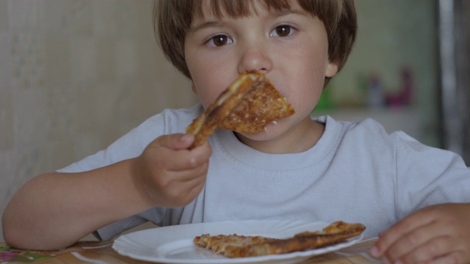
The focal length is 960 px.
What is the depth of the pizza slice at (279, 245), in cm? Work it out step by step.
Edges: (196, 245), (365, 229)
Physical span ≈ 10.2 cm
Span in the image = √((365 − 196)² + (245 − 229)²) = 170 px
Distance from the camera = focal length × physical span / span in the image = 960 × 10.2 / 170 = 57.6 cm
